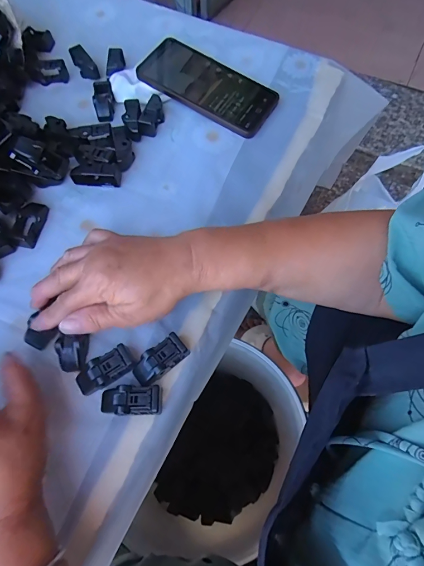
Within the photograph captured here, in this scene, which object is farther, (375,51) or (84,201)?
(375,51)

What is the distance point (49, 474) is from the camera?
0.890 ft

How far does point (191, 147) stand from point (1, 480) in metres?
0.35

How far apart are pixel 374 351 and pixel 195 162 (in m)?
0.28

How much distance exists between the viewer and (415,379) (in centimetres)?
18.7

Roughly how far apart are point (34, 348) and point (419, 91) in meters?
1.30

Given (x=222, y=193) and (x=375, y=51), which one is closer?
(x=222, y=193)

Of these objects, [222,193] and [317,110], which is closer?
[222,193]

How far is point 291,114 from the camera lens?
16.52 inches

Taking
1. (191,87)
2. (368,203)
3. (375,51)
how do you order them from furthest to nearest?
(375,51), (368,203), (191,87)

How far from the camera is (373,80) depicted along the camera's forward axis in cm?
112.8

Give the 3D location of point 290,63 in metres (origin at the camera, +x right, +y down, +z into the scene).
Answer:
(0.104, -0.290, 0.459)

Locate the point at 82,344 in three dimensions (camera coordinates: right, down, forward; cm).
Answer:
(-11.3, 5.3, 30.3)

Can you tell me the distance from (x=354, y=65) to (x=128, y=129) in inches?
47.81

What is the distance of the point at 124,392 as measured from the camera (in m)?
0.28

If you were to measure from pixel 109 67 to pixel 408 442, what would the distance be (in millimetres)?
490

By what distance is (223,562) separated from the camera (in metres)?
0.37

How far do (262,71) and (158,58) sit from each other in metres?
0.13

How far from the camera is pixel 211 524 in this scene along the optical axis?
56.1 centimetres

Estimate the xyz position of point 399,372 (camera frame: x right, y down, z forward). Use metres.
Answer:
(0.105, 0.050, 0.194)

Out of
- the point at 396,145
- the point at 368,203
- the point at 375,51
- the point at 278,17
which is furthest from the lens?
the point at 278,17

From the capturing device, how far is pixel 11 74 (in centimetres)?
43.0

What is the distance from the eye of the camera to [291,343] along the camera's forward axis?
43.4 centimetres
